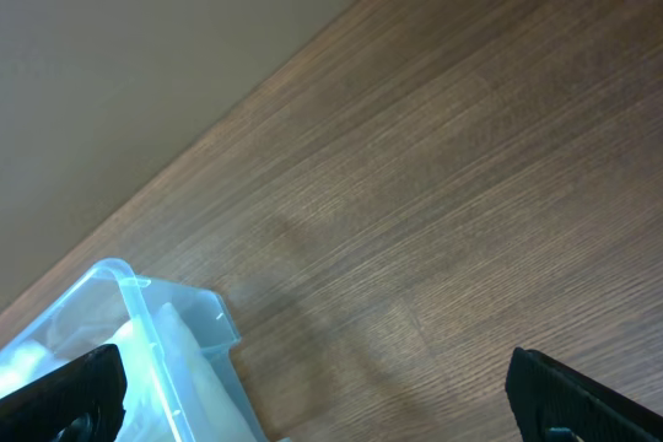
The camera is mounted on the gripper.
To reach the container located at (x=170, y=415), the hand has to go left.
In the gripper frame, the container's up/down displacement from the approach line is 0.156m down.
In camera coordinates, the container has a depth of 0.263m.
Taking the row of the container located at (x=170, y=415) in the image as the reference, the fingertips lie above it.
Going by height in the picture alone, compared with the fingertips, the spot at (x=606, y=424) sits lower.
